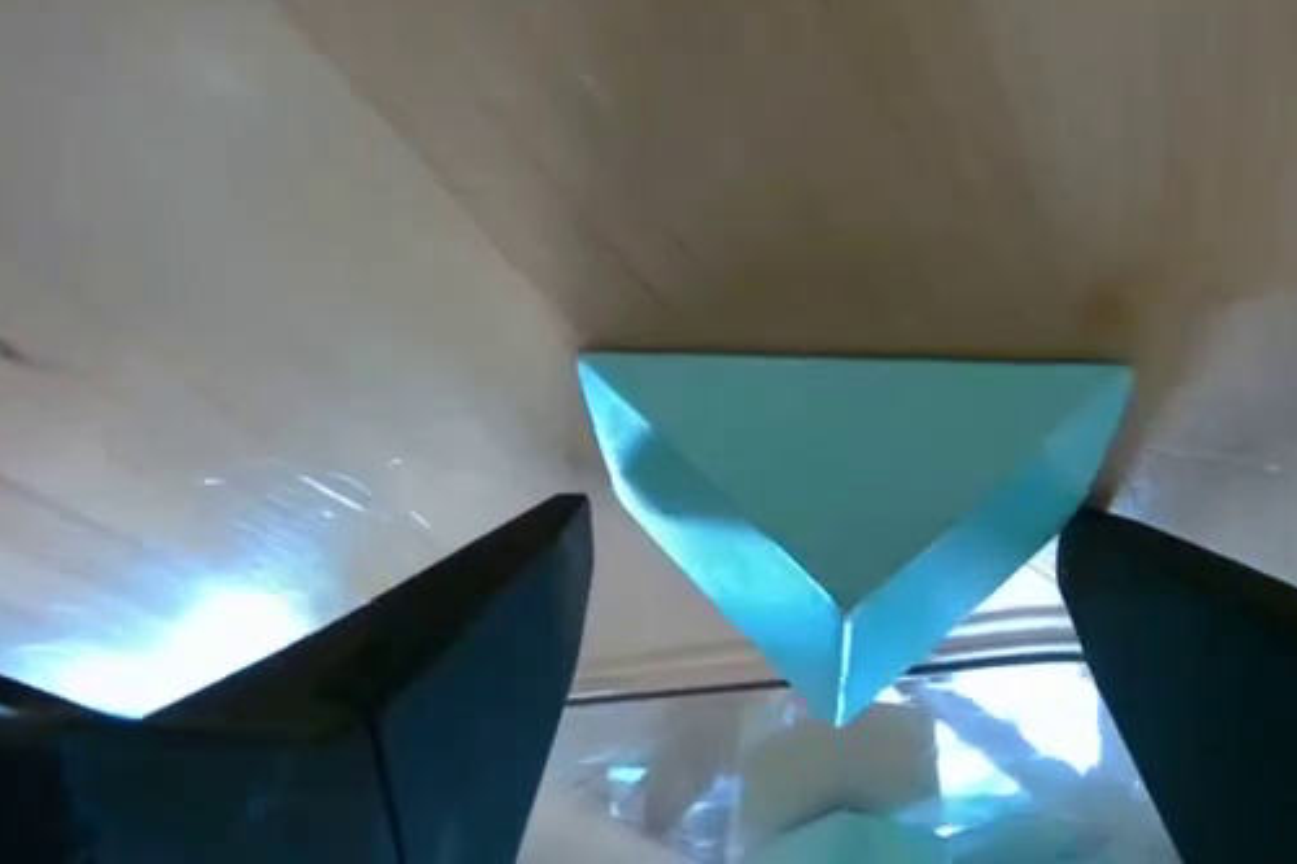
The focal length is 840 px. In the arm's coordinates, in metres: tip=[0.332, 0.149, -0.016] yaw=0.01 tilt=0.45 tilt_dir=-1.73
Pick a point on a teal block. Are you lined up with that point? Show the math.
Teal block: at (849, 486)
Where the gripper would land: (844, 524)
Error right in the image ~ -0.001 m
Error up in the image ~ 0.024 m
Image right, in the arm's axes = (cos(yaw), sin(yaw)) = (cos(0.01), sin(0.01)) = (1.000, 0.010)
Image up, in the arm's axes = (-sin(yaw), cos(yaw)) = (-0.010, 1.000)
Move = error right * image right + error up * image up = -0.001 * (1.000, 0.010) + 0.024 * (-0.010, 1.000) = (-0.001, 0.024) m
New position = tip + move = (0.332, 0.149) + (-0.001, 0.024) = (0.331, 0.173) m
Length of the move = sqrt((-0.001)**2 + 0.024**2) = 0.024 m
Lined up (within 0.02 m)? 0.024 >= 0.02, so no
